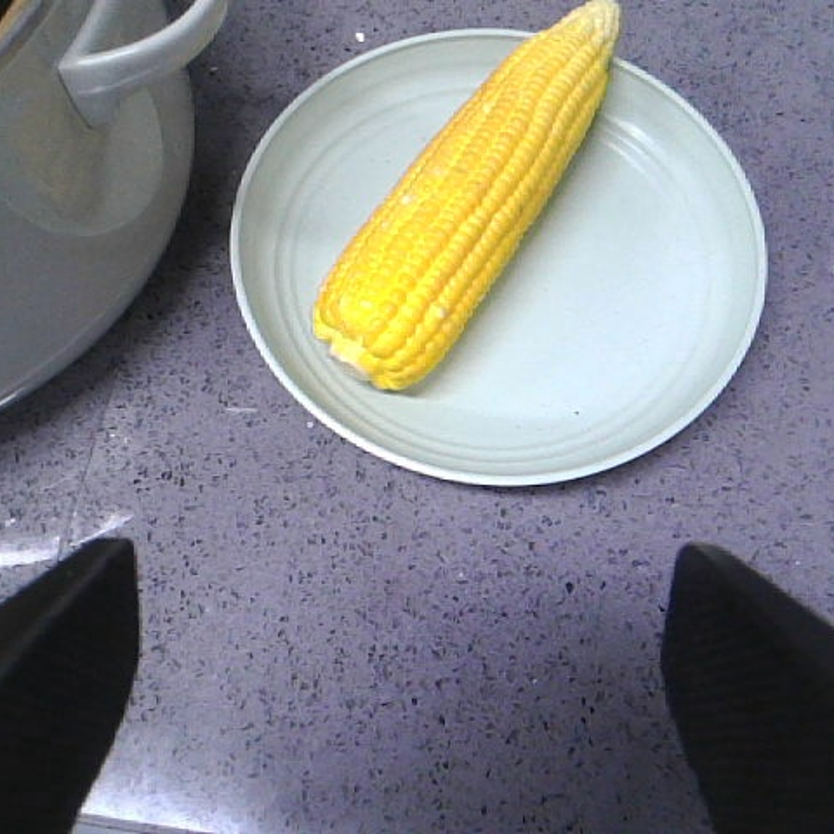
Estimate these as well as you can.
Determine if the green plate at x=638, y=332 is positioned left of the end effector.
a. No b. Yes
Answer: a
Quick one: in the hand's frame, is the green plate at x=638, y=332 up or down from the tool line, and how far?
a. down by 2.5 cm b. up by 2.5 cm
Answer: a
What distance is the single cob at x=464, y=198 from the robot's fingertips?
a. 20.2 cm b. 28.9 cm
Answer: a
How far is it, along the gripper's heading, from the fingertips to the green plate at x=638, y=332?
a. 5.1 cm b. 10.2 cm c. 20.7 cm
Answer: c
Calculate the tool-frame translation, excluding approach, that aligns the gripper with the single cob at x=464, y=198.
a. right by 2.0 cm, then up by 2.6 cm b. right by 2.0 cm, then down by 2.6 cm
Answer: a
